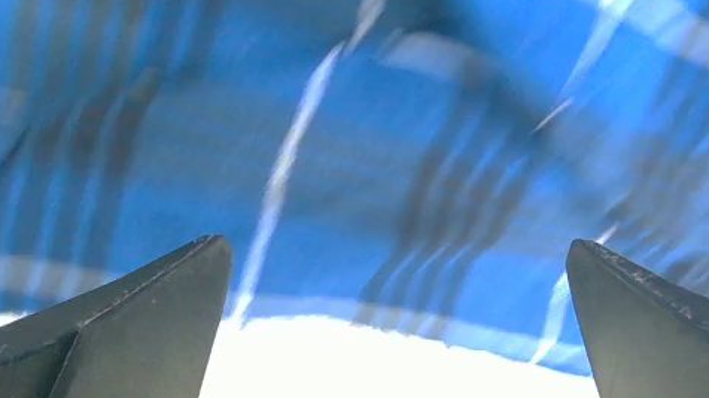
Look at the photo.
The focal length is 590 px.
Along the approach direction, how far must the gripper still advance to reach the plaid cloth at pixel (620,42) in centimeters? 6.9 cm
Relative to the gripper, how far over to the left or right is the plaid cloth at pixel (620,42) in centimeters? right: 6.9 cm
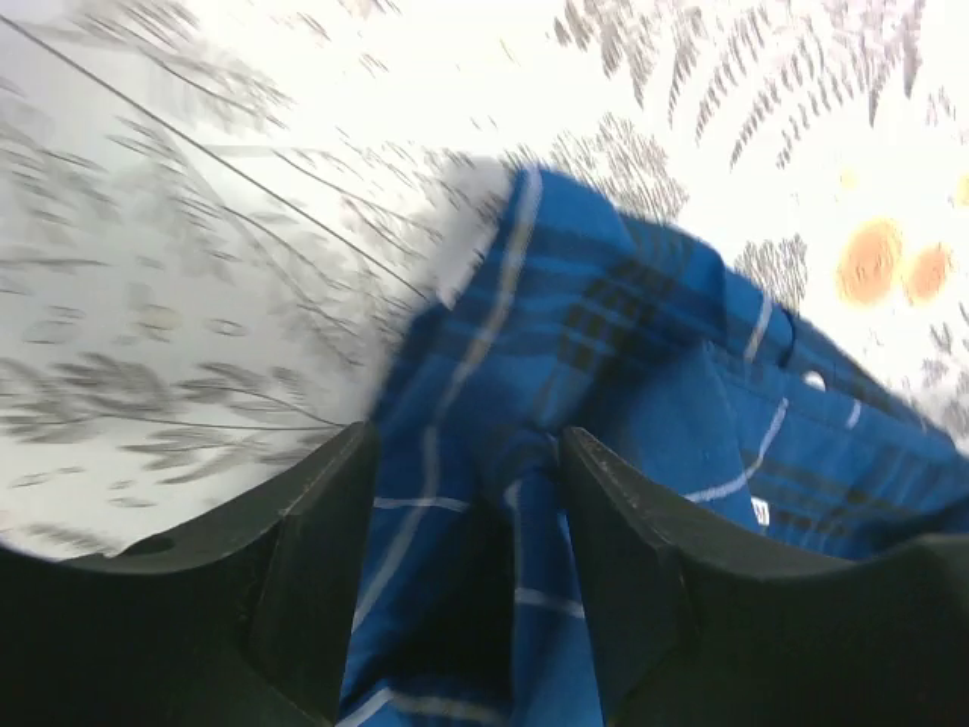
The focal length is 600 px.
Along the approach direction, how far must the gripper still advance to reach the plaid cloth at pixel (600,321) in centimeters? 4.0 cm
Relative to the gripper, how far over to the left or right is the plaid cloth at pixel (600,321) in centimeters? right: 3.8 cm
